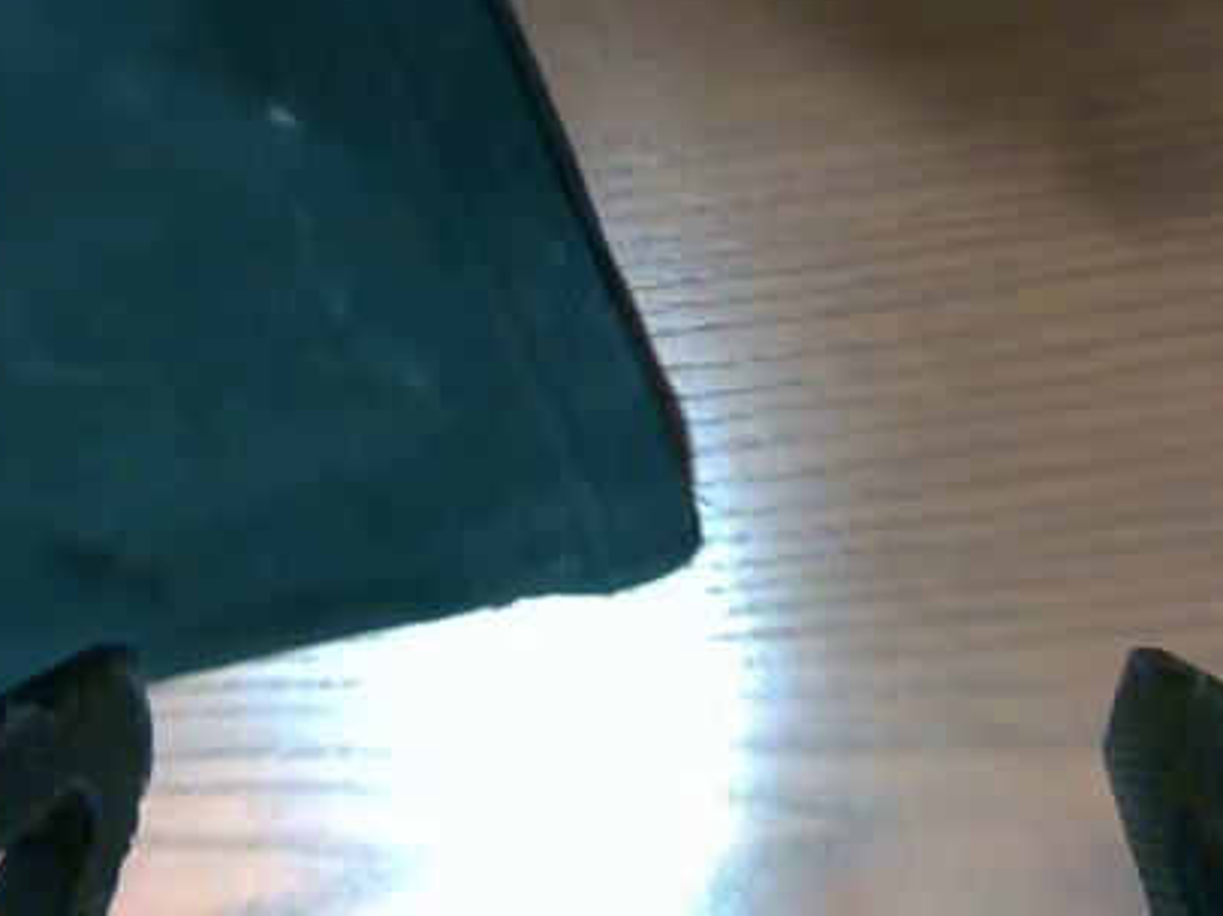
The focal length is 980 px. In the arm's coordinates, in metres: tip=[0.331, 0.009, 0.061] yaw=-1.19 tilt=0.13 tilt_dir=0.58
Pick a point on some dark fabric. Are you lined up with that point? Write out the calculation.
Dark fabric: pixel (161, 372)
Going straight down, the gripper lands at: (636, 451)
Error right in the image ≈ -0.080 m
Error up in the image ≈ 0.013 m
Image right, in the arm's axes = (cos(yaw), sin(yaw)) = (cos(-1.19), sin(-1.19)) = (0.372, -0.928)
Image up, in the arm's axes = (-sin(yaw), cos(yaw)) = (0.928, 0.372)
Move = error right × image right + error up × image up = -0.080 × (0.372, -0.928) + 0.013 × (0.928, 0.372) = (-0.018, 0.079) m
New position = tip + move = (0.331, 0.009) + (-0.018, 0.079) = (0.313, 0.088) m
Distance to move = √((-0.018)² + 0.079²) = 0.081 m
Lined up (within 0.02 m)? 0.081 ≥ 0.02, so no
